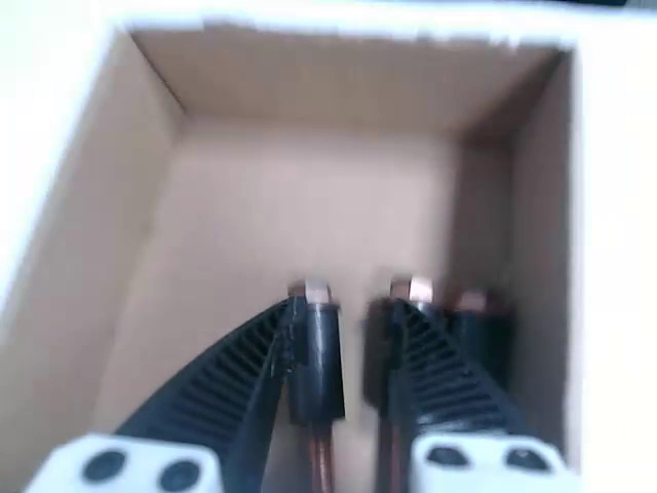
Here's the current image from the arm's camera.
[request] which one closer to camera, the spot at pixel (102, 112) or the spot at pixel (427, 471)?
[reply] The spot at pixel (427, 471).
[request] Depth to the cardboard box near (114, 236), please.
[reply] About 18.2 cm.
[request] I'd like the distance from the camera to the spot at pixel (455, 58).
[reply] About 15.5 cm.
[request] Calculate the distance from the cardboard box near (114, 236) to the spot at pixel (166, 34).
[reply] About 7.9 cm.
[request] Check whether the distance from the camera to the spot at pixel (166, 34) is below 7.8 cm. Return a boolean.
[reply] False
[request] How far does the camera sit from the spot at pixel (391, 137)?
[reply] About 19.9 cm.
[request] how far apart the spot at pixel (455, 58) and the spot at pixel (102, 112)
[reply] About 12.6 cm.
